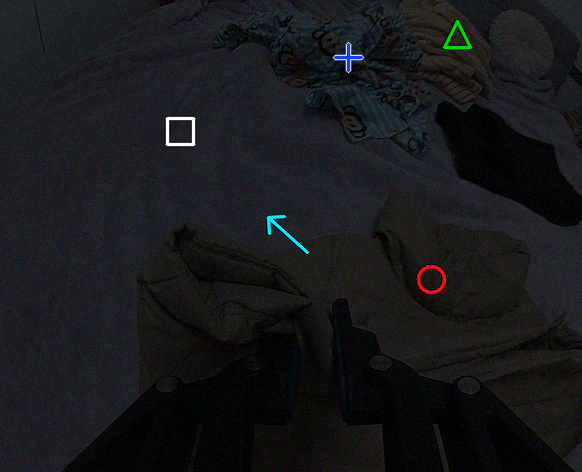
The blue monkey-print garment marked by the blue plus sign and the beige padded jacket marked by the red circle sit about 0.415 metres from each other.
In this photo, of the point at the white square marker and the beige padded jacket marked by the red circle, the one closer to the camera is the beige padded jacket marked by the red circle.
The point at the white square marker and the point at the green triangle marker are 0.831 metres apart.
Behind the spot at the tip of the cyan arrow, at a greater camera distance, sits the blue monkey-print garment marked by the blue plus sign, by 0.100 metres.
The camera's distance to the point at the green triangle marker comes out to 0.591 metres.
